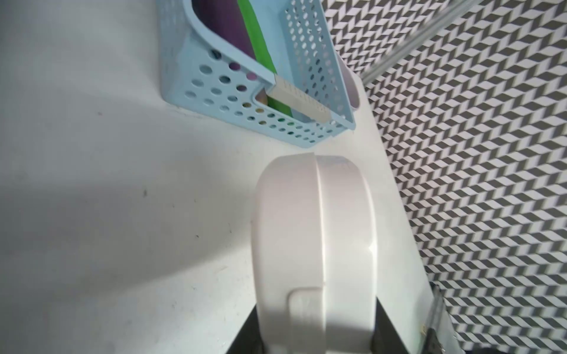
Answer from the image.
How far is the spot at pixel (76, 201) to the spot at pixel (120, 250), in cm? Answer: 3.7
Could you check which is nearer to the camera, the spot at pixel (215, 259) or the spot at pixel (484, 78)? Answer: spot at pixel (215, 259)
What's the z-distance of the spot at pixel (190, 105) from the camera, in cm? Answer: 18.6
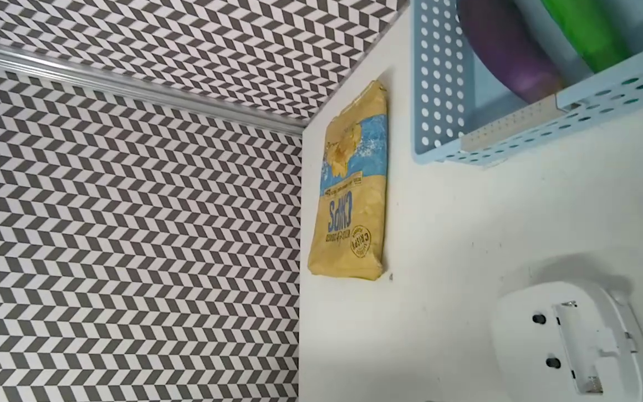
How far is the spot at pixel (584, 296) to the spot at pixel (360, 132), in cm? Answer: 36.5
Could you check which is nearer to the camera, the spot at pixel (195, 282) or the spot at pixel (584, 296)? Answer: spot at pixel (584, 296)
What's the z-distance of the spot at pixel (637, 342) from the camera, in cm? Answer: 26.4
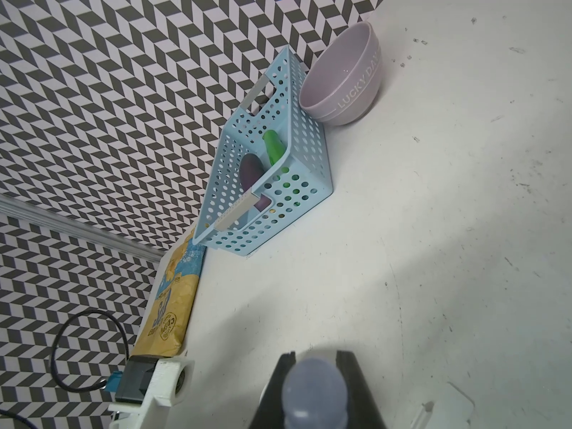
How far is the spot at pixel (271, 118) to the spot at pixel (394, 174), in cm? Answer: 33.5
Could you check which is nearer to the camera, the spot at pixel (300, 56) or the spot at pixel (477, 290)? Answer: spot at pixel (477, 290)
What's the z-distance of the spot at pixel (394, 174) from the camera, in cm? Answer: 22.8
